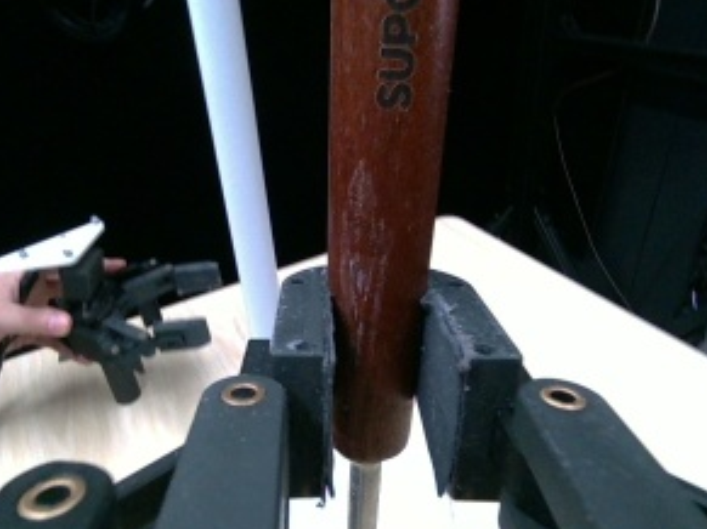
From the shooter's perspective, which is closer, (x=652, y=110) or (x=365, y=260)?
(x=365, y=260)

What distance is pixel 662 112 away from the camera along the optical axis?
4.148 feet

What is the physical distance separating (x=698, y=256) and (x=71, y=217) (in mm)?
1468

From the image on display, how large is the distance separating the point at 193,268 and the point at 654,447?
1.297 ft

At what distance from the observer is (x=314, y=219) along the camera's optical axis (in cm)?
133.9

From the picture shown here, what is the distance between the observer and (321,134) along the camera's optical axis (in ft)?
4.091

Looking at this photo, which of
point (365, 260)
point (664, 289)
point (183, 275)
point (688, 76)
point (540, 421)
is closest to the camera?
point (540, 421)

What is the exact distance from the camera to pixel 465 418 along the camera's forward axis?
75 mm

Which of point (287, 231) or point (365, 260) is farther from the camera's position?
point (287, 231)

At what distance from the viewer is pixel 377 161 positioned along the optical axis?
7.9 centimetres

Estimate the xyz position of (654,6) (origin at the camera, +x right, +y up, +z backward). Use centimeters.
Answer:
(66.4, 57.3, -121.3)

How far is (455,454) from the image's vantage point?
7.7cm

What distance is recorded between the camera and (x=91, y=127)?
3.349 ft

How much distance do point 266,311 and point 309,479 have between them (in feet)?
0.606

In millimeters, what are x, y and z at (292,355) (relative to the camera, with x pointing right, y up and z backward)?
(-9, -13, -73)

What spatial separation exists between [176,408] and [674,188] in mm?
1286

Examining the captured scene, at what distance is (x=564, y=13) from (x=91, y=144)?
1.136 meters

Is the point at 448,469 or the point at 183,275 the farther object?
the point at 183,275

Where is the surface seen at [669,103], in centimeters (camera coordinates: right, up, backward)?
(71.2, 36.6, -124.1)

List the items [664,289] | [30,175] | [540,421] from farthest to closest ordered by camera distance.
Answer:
[664,289] > [30,175] > [540,421]

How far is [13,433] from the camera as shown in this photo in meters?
0.447

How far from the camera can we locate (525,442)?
6.8 centimetres

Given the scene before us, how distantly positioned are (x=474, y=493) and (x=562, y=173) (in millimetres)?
1592
